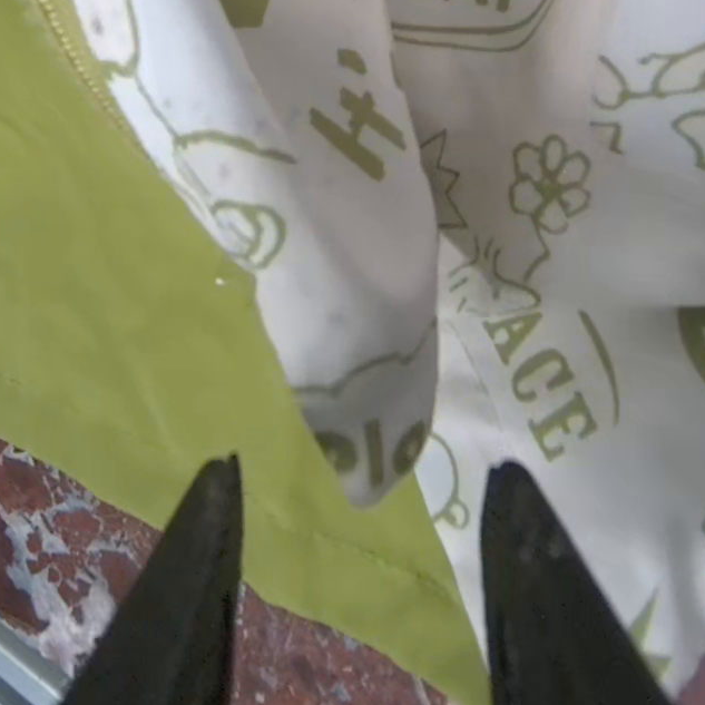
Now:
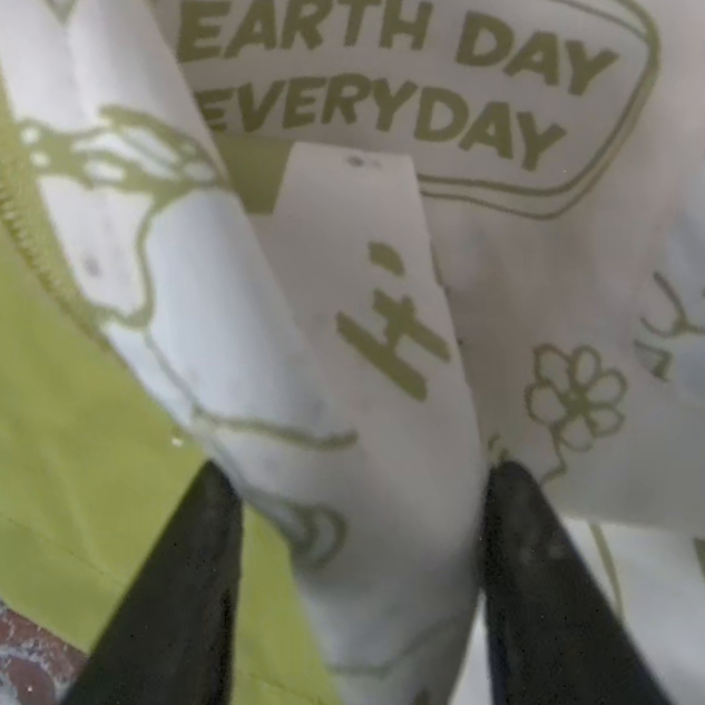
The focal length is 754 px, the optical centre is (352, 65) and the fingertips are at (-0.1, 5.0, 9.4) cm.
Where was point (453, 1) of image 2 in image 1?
out of view
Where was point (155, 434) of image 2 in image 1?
[216, 321]
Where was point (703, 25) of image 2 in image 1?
out of view
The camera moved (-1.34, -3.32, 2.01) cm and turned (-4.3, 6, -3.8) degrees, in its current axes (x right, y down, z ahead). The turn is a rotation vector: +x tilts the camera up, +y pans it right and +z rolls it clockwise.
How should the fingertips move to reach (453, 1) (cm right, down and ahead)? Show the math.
Same point in image 1: out of view, so can't triangulate
Depth by eye ~ 10.6 cm
Right of the camera = (x - centre x) * depth / focal length = (453 - 352) * 10.6 / 754 = 1.4 cm
Down from the camera = (y - centre y) * depth / focal length = (1 - 65) * 10.6 / 754 = -0.9 cm
Offset = (right, down, depth) - fingertips = (1.4, -0.9, 10.6) - (-0.1, 5.0, 9.4) = (1.5, -5.9, 1.2) cm
Between the fingers? no
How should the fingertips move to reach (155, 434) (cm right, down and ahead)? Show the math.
Same point in image 1: (216, 321)
Lens distortion: small
Without the rotation = (216, 321) rotated by (4.3, -6, 3.8) degrees = (122, 253)
Disparity in y = 253 - 434 = -181 px
Pixels from centre = 253 - 65 = 188 px
Depth = (focal length * move down - pixels from centre * move ahead) / disparity = (754 * (-3.32) - 188 * 2.01) / (-181) = (-2503.28 - 377.88) / (-181) = -2881.16 / (-181) = 15.9 cm
Right of the camera ~ -4.2 cm
Down from the camera ~ 7.3 cm
Offset = (right, down, depth) - fingertips = (-4.2, 7.3, 15.9) - (-0.1, 5.0, 9.4) = (-4.1, 2.3, 6.5) cm
Between the fingers? no
